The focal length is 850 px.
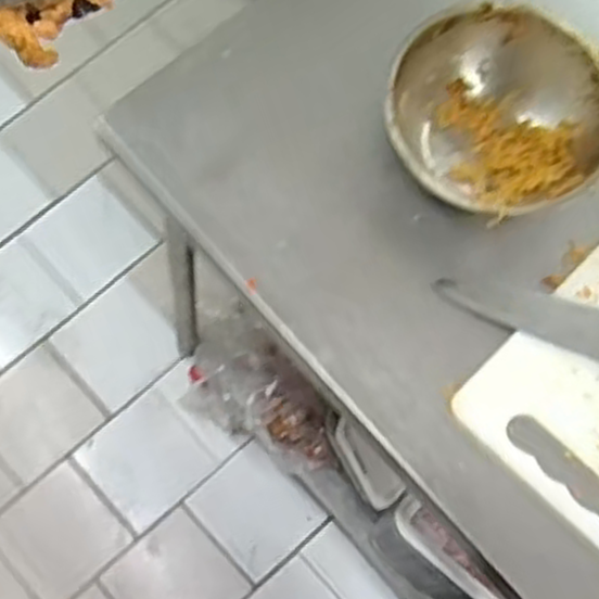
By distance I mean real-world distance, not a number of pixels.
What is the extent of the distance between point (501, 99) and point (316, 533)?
0.928 metres

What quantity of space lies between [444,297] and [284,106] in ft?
0.761

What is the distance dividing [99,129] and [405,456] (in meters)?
0.424

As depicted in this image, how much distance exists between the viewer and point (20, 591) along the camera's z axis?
146.4 centimetres

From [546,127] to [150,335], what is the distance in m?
0.991

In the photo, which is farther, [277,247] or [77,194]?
[77,194]

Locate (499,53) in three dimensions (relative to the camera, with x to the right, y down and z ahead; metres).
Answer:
(0.178, -0.220, 0.835)

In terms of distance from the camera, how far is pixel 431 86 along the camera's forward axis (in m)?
0.822

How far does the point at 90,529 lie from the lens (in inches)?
60.33

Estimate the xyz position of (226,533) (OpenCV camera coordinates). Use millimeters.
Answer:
(-136, 432, 1536)

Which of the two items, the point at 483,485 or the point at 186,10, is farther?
the point at 186,10

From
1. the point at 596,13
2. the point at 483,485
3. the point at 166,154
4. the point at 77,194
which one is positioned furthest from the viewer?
the point at 77,194

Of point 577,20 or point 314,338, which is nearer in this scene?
point 314,338

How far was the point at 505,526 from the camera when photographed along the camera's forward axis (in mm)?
731

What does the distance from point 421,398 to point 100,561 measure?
0.977 metres

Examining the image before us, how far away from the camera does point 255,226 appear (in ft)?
2.608

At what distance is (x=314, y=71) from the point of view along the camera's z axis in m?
0.839

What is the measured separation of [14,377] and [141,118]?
94.0 centimetres

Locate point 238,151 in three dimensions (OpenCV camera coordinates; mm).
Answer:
(-60, -137, 820)

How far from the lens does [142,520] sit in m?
1.551

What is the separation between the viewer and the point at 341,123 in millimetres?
839

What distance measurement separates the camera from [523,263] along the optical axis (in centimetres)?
83.9

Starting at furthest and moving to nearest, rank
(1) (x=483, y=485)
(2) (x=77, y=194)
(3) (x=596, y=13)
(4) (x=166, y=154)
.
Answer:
(2) (x=77, y=194) → (3) (x=596, y=13) → (4) (x=166, y=154) → (1) (x=483, y=485)
